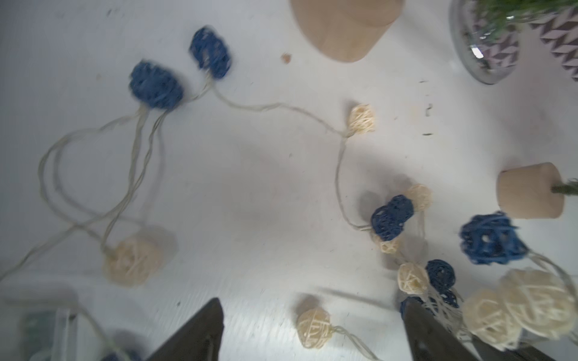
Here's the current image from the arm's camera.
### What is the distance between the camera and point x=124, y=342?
About 0.150m from the camera.

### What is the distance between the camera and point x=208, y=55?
About 0.189m from the camera.

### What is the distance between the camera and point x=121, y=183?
About 0.160m from the camera.

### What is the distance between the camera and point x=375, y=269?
About 0.232m from the camera.

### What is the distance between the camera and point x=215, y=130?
About 0.190m from the camera.

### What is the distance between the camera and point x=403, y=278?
About 0.198m from the camera.

